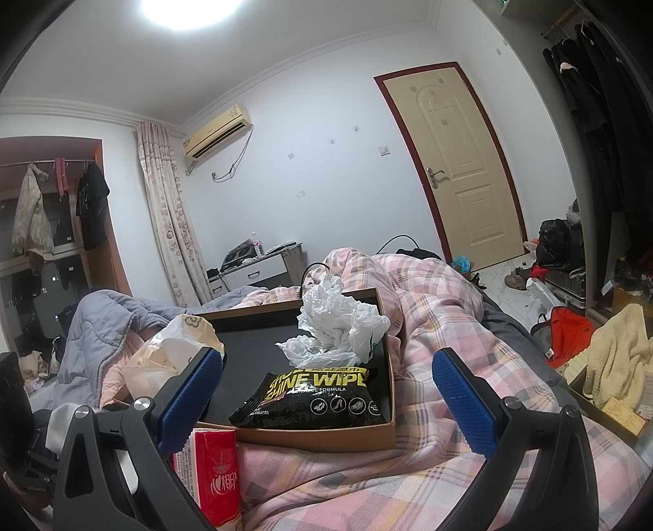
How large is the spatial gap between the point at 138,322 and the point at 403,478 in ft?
2.787

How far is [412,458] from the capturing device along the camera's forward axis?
145 mm

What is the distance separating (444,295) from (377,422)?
38.1 centimetres

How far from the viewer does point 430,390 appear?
21.5 centimetres

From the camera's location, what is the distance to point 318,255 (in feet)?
7.661

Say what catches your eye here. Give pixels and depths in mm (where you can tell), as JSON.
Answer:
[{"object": "black wipes pack", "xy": [314, 396], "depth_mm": 165}, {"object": "red tissue pack", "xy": [216, 478], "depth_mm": 115}, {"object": "cream towel", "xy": [620, 364]}, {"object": "crumpled white bag", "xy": [339, 327], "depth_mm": 241}, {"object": "grey blanket", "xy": [102, 323]}, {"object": "rumpled pink checked quilt", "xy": [441, 327], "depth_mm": 307}]

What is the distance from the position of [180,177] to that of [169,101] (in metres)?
0.872

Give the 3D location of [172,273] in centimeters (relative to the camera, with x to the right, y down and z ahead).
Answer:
(-124.3, -5.0, 178.8)

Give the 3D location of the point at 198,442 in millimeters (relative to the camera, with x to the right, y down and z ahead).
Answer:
(-78, 100, 117)

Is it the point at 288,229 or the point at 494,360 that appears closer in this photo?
the point at 494,360

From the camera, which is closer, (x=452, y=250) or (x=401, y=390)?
(x=401, y=390)

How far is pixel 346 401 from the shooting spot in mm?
159

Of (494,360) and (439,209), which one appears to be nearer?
(494,360)

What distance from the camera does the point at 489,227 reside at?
1.916m

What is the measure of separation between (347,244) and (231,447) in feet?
7.136

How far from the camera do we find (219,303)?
1.148m

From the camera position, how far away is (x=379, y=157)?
200.3cm

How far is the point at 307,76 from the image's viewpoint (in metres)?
1.901
